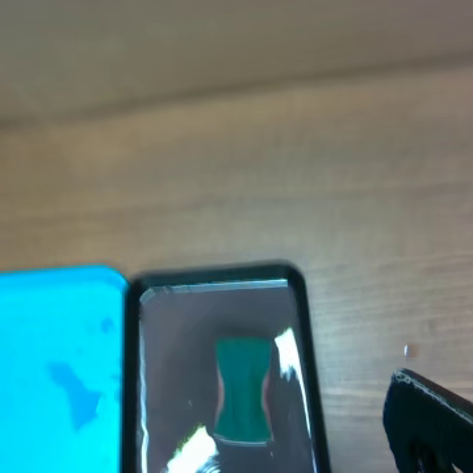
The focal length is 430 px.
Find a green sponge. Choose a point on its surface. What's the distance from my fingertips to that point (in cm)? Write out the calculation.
Where the fingertips would meet: pixel (177, 391), depth: about 9.5 cm
Green sponge: pixel (242, 422), depth: about 39.1 cm
Ahead = object depth - fingertip depth = 39.1 - 9.5 = 29.6 cm
Right of the fingertips: about 5.9 cm
Down from the fingertips: about 13.8 cm
Straight-line distance = sqrt(ahead^2 + right^2 + down^2) = sqrt(29.6^2 + 5.9^2 + 13.8^2) = 33.2 cm
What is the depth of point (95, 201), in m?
0.56
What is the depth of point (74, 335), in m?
0.49
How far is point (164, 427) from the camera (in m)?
0.43
